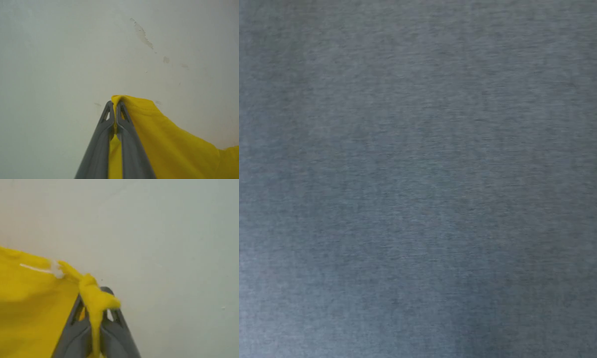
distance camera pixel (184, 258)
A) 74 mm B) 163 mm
B
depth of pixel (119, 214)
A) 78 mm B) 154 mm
B
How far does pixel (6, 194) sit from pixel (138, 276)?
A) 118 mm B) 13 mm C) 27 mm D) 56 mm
A
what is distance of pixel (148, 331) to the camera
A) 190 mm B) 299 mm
A
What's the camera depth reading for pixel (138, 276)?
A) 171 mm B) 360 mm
A
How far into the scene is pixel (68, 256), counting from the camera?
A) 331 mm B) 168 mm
B
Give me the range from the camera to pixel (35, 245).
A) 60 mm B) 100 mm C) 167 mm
C
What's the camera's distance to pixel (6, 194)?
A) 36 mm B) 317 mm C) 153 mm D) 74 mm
C
